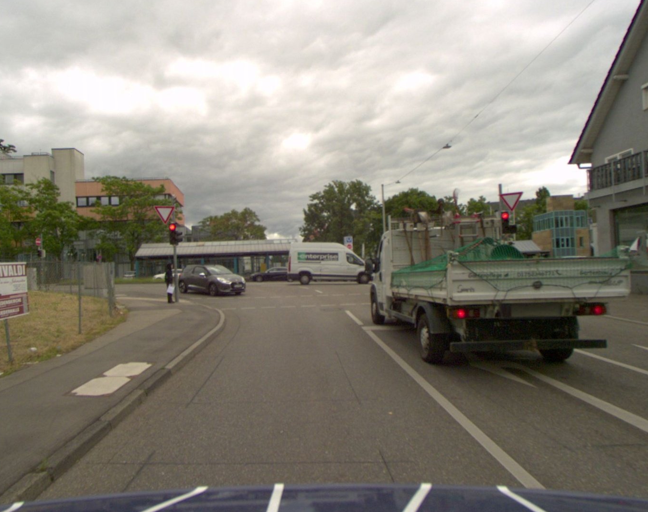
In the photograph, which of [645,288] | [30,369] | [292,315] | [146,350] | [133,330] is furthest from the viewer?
[645,288]

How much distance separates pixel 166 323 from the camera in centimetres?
1117

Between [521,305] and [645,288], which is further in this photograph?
[645,288]

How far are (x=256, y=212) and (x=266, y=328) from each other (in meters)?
50.6

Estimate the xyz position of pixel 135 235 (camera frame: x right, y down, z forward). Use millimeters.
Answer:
(-25721, -2730, 56126)

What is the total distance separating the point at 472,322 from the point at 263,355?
13.1ft

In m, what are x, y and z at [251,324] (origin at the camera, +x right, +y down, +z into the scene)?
(-2.09, 1.91, 11.78)

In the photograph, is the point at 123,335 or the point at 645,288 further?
the point at 645,288

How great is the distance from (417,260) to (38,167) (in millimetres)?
68644

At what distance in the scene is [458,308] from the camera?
526 cm

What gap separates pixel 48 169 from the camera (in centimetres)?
6003

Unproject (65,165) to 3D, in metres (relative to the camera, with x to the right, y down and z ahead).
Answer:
(-39.38, -13.52, 61.96)

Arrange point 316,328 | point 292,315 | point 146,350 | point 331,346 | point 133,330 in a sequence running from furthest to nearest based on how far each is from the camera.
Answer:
point 292,315 > point 316,328 > point 133,330 > point 331,346 > point 146,350

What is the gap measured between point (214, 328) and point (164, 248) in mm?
40417

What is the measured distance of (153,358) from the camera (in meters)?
7.08

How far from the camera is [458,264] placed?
26.9 feet

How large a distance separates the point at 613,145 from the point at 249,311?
737 inches

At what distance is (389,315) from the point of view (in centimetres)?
894

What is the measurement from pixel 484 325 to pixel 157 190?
59.3m

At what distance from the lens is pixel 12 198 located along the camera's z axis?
157ft

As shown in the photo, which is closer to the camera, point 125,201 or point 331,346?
point 331,346

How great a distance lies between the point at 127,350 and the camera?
7.73 m

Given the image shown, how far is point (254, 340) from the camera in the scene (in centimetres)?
945
